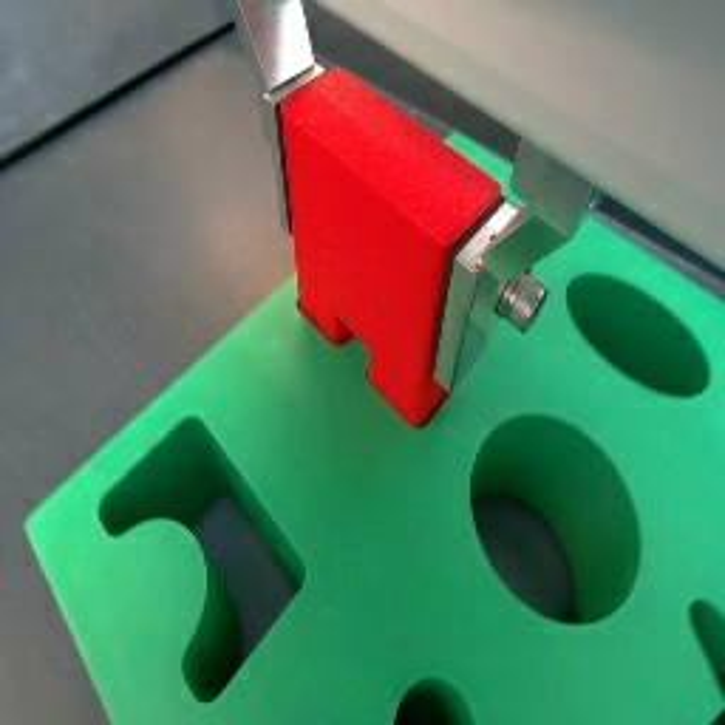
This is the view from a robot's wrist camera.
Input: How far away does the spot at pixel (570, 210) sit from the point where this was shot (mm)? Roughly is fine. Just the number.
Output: 87
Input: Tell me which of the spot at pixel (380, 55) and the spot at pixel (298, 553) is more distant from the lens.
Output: spot at pixel (380, 55)
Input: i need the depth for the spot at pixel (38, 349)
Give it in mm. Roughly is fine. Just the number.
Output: 234
